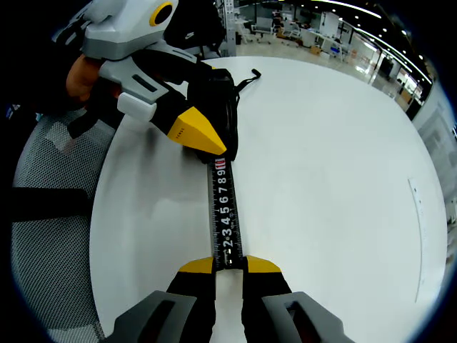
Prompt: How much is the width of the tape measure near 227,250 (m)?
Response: 0.022 metres

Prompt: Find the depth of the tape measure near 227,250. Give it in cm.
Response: 11.0 centimetres

